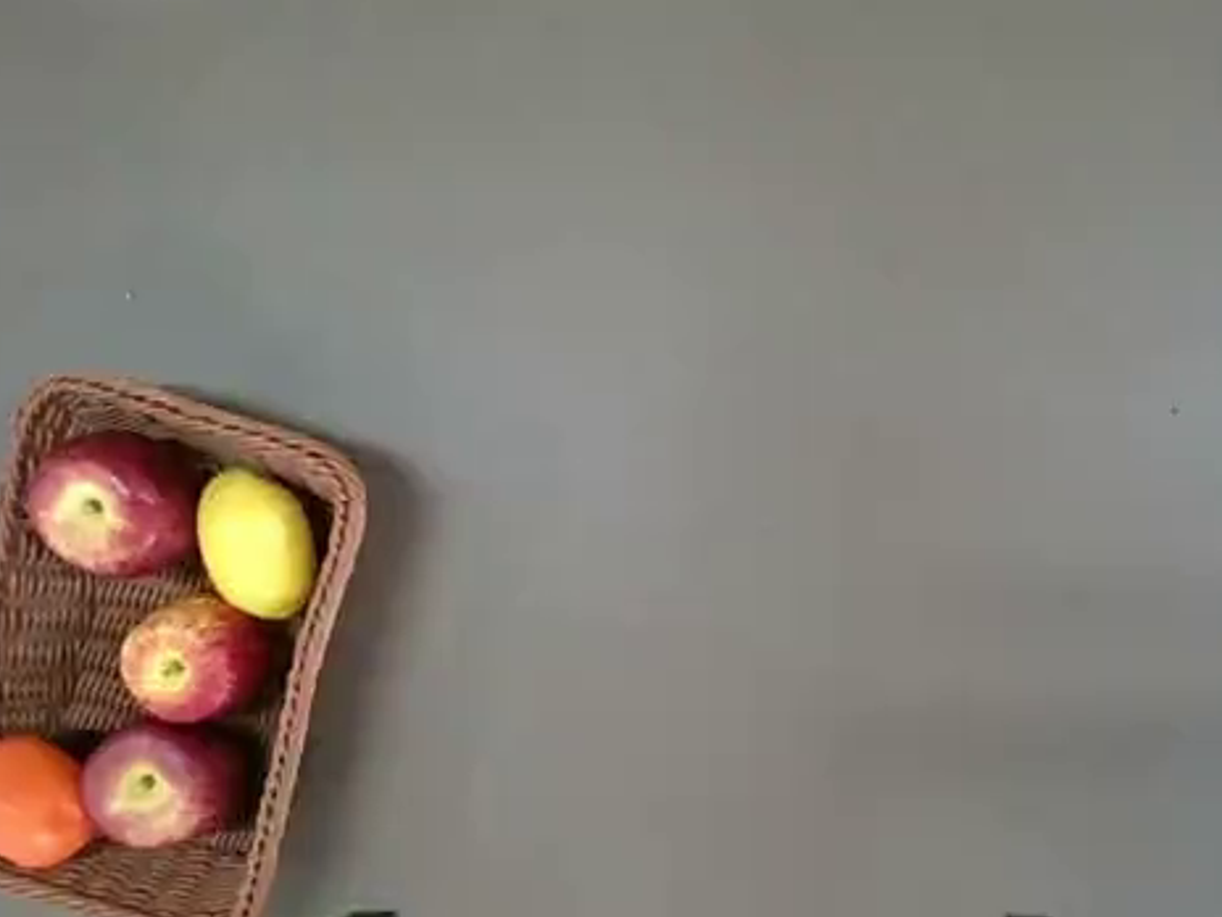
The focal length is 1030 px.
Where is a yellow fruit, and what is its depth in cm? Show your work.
Location: (251, 520)
Edge pixels: (256, 475), (256, 615)
Apparent size = 615 − 475 = 140 px
True size ≈ 7.8 cm
Distance from the camera = focal length × true size / apparent size = 1030 × 7.8 / 140 = 57.4 cm
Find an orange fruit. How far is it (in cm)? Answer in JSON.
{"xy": [11, 797], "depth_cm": 56.4}
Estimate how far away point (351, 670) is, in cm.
62.4
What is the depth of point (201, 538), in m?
0.57
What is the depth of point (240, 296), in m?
0.60
